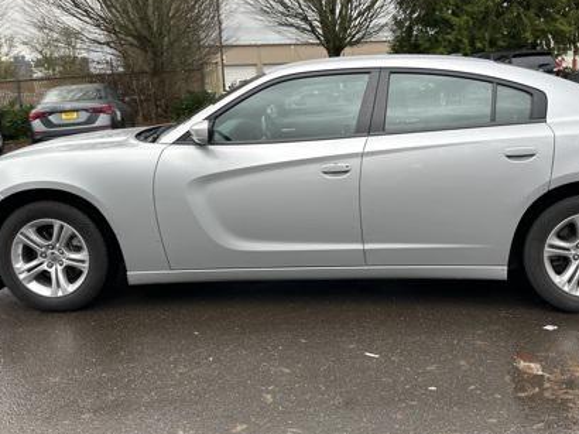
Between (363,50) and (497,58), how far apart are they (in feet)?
92.0

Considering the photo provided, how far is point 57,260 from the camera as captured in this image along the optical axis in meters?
4.43

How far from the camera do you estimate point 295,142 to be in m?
4.03

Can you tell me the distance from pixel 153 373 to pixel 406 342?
136 centimetres

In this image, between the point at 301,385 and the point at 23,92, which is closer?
the point at 301,385

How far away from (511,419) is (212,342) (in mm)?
1723

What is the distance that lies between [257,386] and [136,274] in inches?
52.3

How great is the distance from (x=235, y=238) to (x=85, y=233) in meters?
0.97

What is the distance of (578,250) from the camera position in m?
3.90

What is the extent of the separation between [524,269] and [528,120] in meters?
0.90

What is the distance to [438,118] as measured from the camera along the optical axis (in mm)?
3972

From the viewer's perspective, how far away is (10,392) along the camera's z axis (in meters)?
3.45

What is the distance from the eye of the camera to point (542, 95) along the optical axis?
154 inches

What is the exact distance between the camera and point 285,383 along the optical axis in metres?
3.33

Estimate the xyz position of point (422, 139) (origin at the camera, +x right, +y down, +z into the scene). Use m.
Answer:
(0.79, -0.46, 3.90)

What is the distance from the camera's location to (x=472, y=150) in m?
3.82

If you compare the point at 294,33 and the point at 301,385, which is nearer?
the point at 301,385

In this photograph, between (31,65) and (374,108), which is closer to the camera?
(374,108)

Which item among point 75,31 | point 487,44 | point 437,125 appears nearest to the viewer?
point 437,125

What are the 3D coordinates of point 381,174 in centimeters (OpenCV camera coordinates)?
(54, -25, 390)

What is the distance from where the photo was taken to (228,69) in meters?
53.8

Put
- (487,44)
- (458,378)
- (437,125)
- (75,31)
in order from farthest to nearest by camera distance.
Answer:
(487,44) → (75,31) → (437,125) → (458,378)

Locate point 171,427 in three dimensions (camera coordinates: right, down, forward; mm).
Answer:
(-509, 913, 3001)
